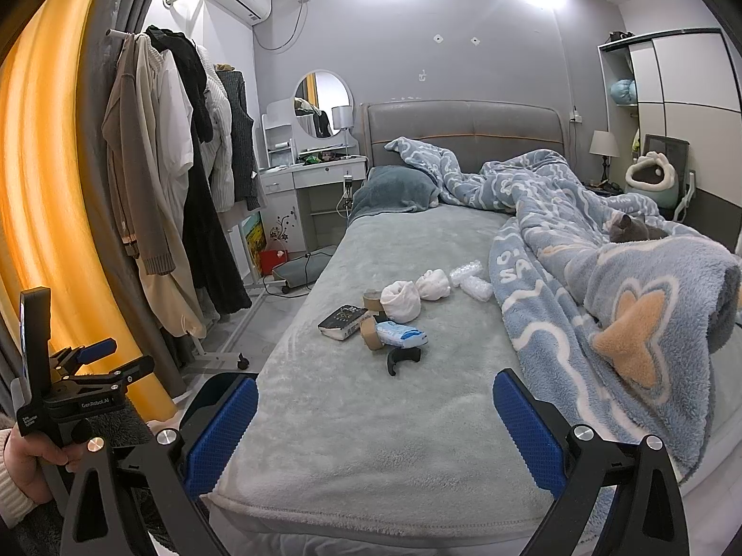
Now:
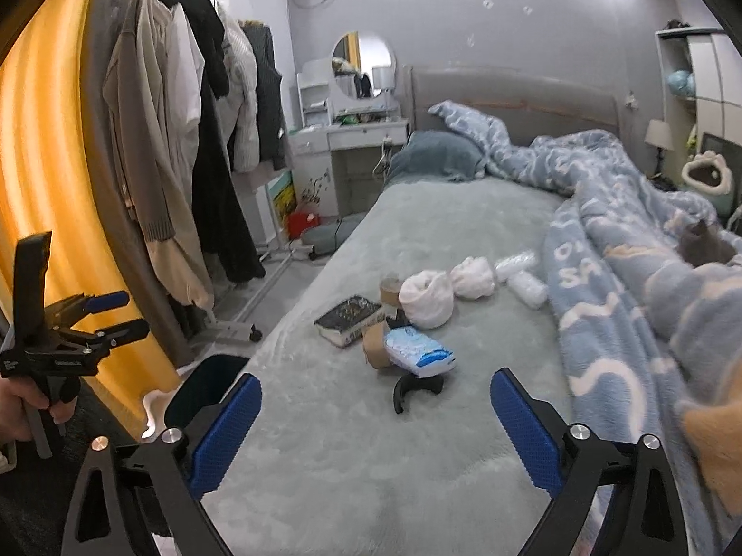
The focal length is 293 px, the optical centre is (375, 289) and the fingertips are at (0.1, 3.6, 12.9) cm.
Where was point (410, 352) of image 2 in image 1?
[395, 332]
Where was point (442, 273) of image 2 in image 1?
[410, 282]
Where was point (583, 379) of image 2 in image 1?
[521, 338]
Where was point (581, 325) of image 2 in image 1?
[517, 305]
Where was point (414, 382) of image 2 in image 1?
[400, 354]
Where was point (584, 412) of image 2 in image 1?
[524, 358]
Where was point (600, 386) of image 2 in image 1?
[533, 339]
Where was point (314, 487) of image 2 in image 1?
[343, 428]
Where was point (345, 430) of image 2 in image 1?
[357, 391]
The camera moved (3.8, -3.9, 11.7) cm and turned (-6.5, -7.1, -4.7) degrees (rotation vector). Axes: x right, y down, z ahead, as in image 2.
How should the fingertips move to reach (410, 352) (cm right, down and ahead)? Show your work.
Same point in image 1: (395, 332)
Lens distortion: small
Without the rotation = (395, 332) rotated by (6.5, 7.1, 4.7) degrees = (429, 302)
Shift in y = 302 - 352 = -50 px
Pixels from centre = 302 - 289 = 13 px
Depth = (focal length * move down - pixels from centre * move ahead) / shift = (293 * (-3.9) - 13 * 11.7) / (-50) = (-1142.7 - 152.1) / (-50) = -1294.8 / (-50) = 25.9 cm
Right of the camera: about 3.1 cm
Down from the camera: about 5.7 cm
Offset = (right, down, depth) - fingertips = (3.1, 5.7, 25.9) - (0.1, 3.6, 12.9) = (3.0, 2.1, 13.0) cm
Is that point where the fingertips would close? no
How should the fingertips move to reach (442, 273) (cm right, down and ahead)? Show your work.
Same point in image 1: (410, 282)
Lens distortion: small
Without the rotation = (410, 282) rotated by (6.5, 7.1, 4.7) degrees = (450, 252)
Shift in y = 252 - 273 = -21 px
Pixels from centre = 252 - 289 = -37 px
Depth = (focal length * move down - pixels from centre * move ahead) / shift = (293 * (-3.9) - (-37) * 11.7) / (-21) = (-1142.7 - (-432.9)) / (-21) = -709.8 / (-21) = 33.8 cm
Right of the camera = (x - centre x) * depth / focal length = (442 - 375) * 33.8 / 293 = 7.7 cm
Down from the camera = (y - centre y) * depth / focal length = (273 - 289) * 33.8 / 293 = -1.8 cm
Offset = (right, down, depth) - fingertips = (7.7, -1.8, 33.8) - (0.1, 3.6, 12.9) = (7.6, -5.4, 20.9) cm
Is that point where the fingertips would close? no
